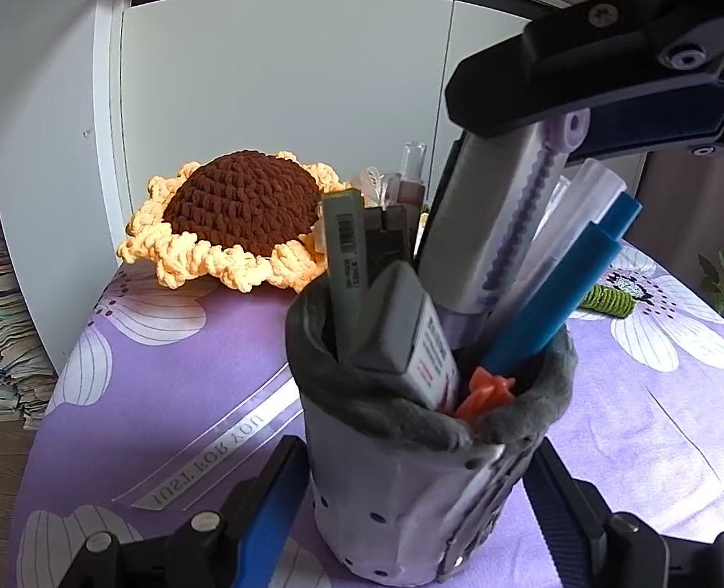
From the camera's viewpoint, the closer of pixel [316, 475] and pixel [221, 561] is pixel [221, 561].
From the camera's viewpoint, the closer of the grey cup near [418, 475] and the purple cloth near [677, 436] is the grey cup.
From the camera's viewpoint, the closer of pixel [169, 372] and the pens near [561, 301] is the pens near [561, 301].
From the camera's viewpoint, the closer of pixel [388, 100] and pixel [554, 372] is pixel [554, 372].
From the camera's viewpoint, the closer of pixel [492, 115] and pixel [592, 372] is pixel [492, 115].
